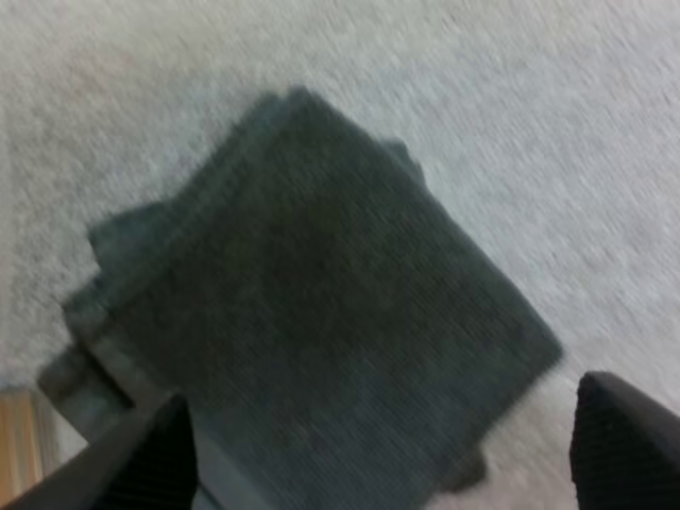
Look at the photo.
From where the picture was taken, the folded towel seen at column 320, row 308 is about 9.8 inches away.
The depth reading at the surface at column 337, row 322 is 9.8 inches.
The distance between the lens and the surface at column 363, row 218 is 9.6 inches.
